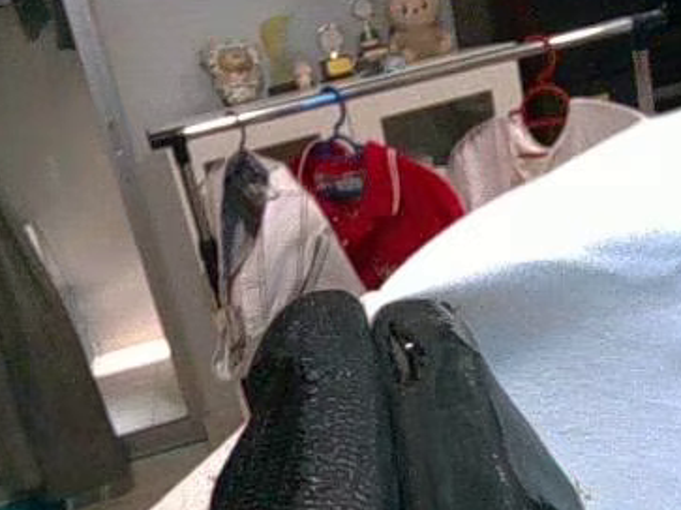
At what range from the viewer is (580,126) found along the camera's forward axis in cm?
102.8

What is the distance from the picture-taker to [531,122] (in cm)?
105.3

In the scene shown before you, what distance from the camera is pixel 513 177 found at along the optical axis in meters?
1.061

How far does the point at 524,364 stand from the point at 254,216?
0.877 metres

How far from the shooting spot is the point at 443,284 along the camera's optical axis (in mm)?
101

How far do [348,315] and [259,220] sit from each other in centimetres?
88.6

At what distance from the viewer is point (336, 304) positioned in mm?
84

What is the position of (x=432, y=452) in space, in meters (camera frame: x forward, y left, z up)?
(0.065, -0.008, -0.017)

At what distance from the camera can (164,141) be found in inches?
38.88

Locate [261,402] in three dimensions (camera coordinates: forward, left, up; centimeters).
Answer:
(7.2, 0.7, -1.4)

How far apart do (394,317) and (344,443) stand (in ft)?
0.068

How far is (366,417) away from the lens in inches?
2.68

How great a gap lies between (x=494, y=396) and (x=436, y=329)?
1.1cm

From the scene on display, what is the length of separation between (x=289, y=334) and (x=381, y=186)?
923mm

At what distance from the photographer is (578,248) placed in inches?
4.18

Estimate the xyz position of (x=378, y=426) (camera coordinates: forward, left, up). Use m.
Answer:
(0.068, -0.003, -0.015)

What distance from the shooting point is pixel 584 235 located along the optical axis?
10.7cm
